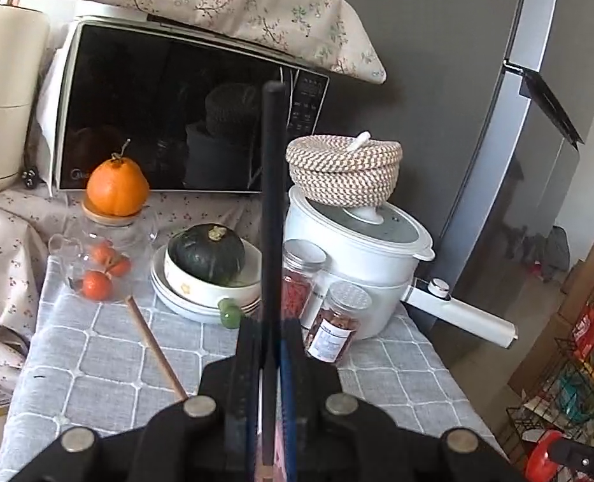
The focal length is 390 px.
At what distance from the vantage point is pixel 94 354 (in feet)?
1.313

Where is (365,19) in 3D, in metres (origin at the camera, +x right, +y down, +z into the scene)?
(0.169, -0.514, 0.801)

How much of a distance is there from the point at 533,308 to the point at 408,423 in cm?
180.1

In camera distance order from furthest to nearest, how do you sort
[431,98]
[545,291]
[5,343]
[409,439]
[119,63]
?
[545,291] → [431,98] → [5,343] → [119,63] → [409,439]

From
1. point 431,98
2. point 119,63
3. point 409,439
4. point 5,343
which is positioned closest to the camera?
point 409,439

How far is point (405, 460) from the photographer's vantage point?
0.197 ft

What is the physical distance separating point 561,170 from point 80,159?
1.203 m

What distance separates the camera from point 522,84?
0.568 meters

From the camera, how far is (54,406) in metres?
0.316

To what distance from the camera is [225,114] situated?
1.942ft

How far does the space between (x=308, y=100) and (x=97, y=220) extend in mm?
415

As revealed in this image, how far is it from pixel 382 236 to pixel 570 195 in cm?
251.6

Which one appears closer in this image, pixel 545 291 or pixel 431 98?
pixel 431 98

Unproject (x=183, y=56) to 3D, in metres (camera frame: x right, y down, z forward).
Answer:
(-0.157, -0.261, 0.494)

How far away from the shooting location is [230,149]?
2.088 ft

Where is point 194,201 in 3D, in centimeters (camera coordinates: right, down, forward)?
(-17.9, -7.0, 66.8)

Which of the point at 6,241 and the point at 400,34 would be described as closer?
the point at 6,241

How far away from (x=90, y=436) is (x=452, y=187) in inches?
28.79

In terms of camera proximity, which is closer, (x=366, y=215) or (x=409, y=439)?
(x=409, y=439)

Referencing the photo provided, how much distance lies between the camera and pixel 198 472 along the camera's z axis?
2.51 inches

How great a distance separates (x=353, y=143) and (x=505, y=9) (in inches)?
16.80

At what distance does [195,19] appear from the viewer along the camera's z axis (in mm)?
454

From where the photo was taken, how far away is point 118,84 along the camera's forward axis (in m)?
0.457
